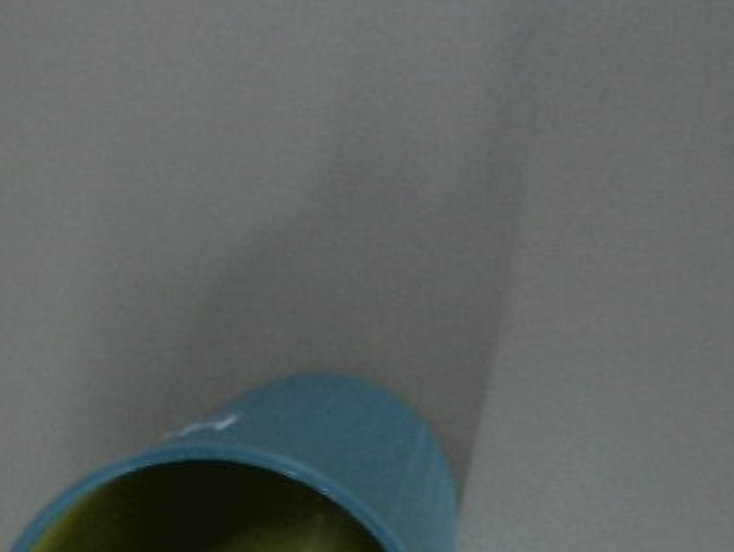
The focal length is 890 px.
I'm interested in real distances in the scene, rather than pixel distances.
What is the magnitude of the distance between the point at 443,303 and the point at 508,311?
0.018 meters

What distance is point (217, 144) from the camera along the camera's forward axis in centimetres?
25.3

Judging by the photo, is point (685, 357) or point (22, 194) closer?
point (685, 357)

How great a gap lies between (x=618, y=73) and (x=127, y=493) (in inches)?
6.48

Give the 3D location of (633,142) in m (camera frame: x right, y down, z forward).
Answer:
(0.073, -0.036, 0.236)

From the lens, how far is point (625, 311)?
239 mm

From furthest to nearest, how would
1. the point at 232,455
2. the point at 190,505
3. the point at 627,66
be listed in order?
the point at 190,505 → the point at 627,66 → the point at 232,455

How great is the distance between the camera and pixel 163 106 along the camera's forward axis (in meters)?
0.255

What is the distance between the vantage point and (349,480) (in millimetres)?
163

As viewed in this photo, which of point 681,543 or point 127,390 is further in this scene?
point 127,390

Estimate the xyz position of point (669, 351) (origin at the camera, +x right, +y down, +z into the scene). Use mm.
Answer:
(83, 21, 238)

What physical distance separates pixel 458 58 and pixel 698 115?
0.221 feet

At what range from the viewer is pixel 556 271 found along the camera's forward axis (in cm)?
24.1

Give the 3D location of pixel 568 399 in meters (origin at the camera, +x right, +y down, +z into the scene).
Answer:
(0.056, 0.034, 0.243)

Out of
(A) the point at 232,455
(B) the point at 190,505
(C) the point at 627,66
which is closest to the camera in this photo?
(A) the point at 232,455

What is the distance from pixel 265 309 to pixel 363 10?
0.088 metres

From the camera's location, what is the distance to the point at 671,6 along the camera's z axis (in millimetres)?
232

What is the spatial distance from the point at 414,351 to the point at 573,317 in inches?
1.78

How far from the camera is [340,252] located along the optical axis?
25.0cm

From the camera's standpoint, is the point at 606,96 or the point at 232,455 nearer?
the point at 232,455

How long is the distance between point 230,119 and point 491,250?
0.082 metres

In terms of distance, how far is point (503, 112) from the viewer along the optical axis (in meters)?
0.241

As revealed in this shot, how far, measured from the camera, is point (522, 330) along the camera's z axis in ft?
0.799
